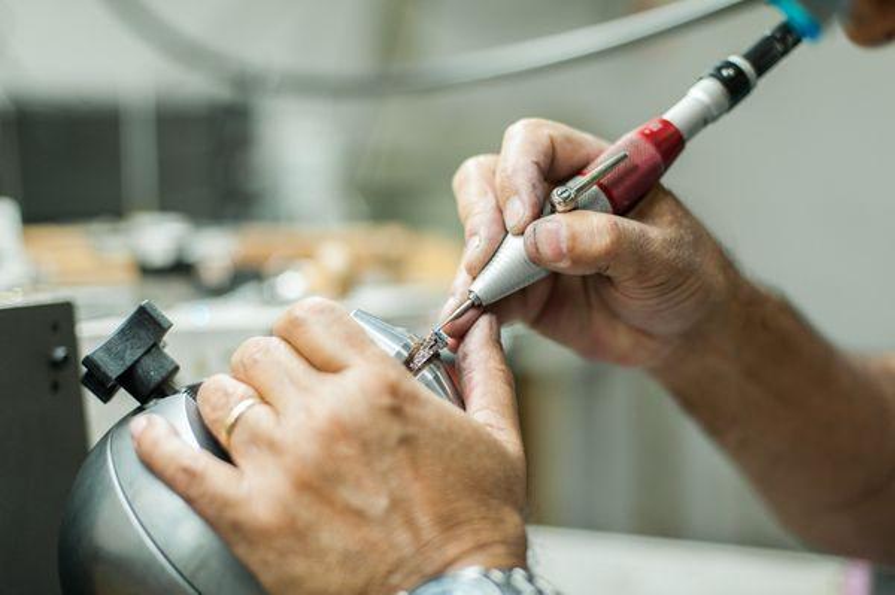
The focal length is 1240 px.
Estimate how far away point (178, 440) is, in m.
0.343
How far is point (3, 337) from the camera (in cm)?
37.8
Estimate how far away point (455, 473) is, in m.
0.348
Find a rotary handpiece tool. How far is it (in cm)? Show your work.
Pixel: (627, 170)
Edge pixels: (409, 364), (797, 24)
Apparent size = sqrt((797 - 409)^2 + (364 - 24)^2) = 516 px
Physical size: about 17.8 cm
Depth = focal length * physical size / apparent size = 1240 * 17.8 / 516 = 42.8 cm
